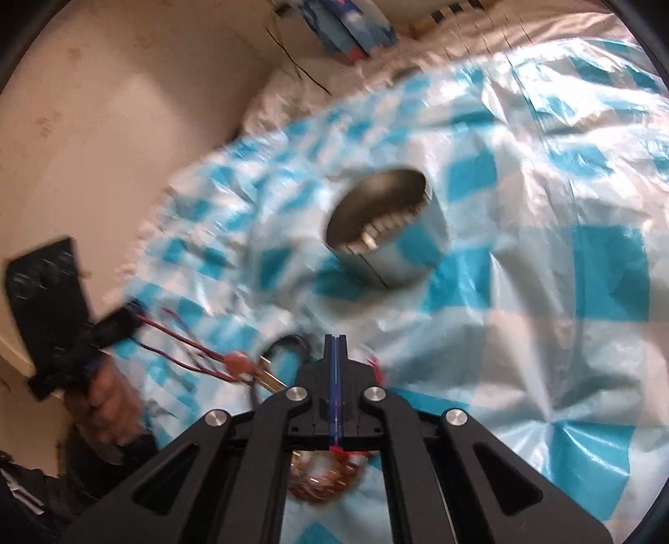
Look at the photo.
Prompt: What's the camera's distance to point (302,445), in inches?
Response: about 2.6 in

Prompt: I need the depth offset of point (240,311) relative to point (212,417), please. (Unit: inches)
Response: about 11.0 in

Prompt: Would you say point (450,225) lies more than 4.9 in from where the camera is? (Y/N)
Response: Y

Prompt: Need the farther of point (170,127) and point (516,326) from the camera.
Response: point (170,127)

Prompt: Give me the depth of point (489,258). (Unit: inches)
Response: about 5.7 in

